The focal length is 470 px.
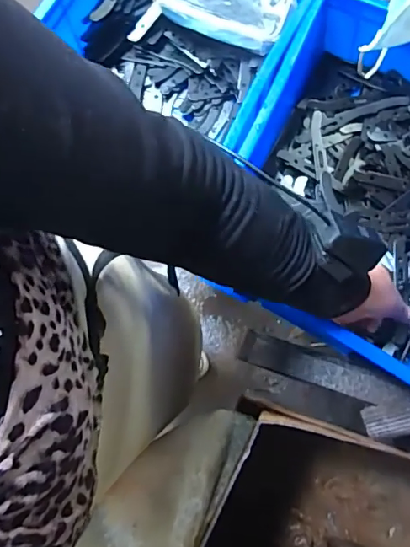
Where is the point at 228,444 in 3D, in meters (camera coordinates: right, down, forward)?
(0.028, 0.164, 0.498)

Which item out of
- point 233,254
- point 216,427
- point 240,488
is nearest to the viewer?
point 233,254

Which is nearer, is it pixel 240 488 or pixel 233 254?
pixel 233 254

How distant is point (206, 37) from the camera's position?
2.077ft

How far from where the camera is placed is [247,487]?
1.898 ft

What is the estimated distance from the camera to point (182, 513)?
49.6 centimetres

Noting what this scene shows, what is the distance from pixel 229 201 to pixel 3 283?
0.450 ft

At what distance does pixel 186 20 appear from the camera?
2.000 ft

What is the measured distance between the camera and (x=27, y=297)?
0.23 meters

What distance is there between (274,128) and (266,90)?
0.10 metres

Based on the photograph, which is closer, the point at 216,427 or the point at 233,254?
the point at 233,254

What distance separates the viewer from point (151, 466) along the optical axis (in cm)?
59.5

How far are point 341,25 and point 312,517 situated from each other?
60.8 cm

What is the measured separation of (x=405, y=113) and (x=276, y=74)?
0.20 metres

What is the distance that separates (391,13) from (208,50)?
14.75 inches

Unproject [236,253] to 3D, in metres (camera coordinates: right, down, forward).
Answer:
(0.024, -0.017, 0.329)

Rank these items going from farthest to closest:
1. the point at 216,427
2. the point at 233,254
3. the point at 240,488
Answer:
1. the point at 240,488
2. the point at 216,427
3. the point at 233,254

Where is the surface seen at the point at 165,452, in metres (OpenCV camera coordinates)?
(-0.041, 0.205, 0.606)

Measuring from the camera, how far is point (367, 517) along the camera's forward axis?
54.4 centimetres

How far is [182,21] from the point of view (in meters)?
0.61

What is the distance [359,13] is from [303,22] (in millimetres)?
85

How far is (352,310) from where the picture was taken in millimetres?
443

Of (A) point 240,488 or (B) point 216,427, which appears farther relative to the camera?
(A) point 240,488
